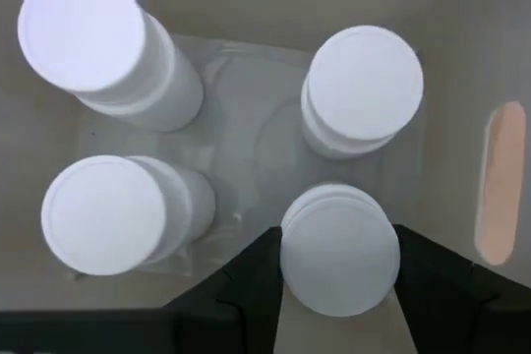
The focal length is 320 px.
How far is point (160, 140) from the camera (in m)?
0.17
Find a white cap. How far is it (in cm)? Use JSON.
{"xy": [102, 211], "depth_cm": 9.2}
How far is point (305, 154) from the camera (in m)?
0.17
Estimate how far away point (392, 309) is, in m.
0.16
